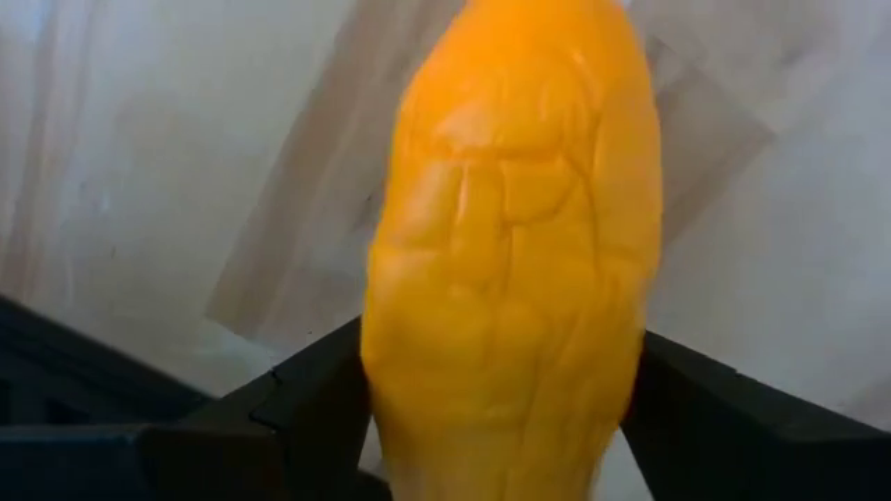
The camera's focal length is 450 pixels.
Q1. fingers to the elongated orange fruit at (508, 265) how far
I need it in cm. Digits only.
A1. 4.6

